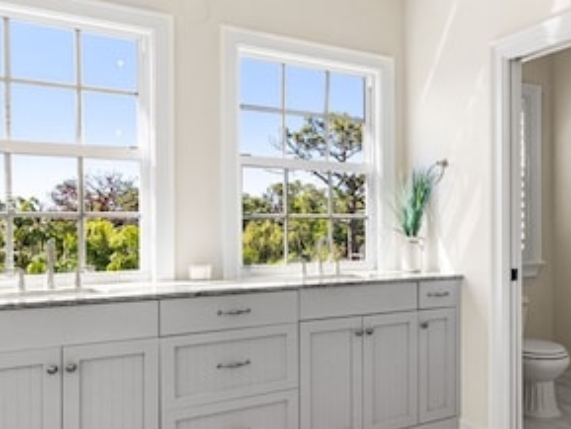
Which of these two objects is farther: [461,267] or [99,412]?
[461,267]

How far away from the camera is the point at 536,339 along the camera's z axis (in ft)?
13.5

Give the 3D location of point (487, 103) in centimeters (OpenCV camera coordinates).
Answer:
(109, -60, 318)

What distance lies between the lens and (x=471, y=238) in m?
3.31

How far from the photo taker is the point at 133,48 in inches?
132

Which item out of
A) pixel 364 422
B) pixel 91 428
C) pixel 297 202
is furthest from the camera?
pixel 297 202

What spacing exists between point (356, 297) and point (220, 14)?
5.49 ft

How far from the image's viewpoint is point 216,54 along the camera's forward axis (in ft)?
11.3

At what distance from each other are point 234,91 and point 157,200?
28.3 inches

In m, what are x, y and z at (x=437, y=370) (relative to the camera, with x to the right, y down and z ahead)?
(0.85, 0.88, 3.32)

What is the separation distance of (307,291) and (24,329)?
117 cm

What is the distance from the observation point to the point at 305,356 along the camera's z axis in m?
3.01

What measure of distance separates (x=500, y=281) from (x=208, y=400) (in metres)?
1.55

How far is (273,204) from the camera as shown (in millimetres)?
3650

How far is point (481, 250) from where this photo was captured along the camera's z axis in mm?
3221

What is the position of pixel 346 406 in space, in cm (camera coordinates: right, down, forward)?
(32, 97, 308)

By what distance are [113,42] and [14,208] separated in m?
0.94

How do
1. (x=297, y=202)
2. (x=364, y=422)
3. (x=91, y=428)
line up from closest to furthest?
(x=91, y=428), (x=364, y=422), (x=297, y=202)

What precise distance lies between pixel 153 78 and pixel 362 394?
1923mm

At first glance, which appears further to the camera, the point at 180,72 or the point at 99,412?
the point at 180,72

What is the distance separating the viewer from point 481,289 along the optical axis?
3.22 m

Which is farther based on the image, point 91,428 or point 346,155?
point 346,155

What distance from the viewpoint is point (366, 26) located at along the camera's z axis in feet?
12.5
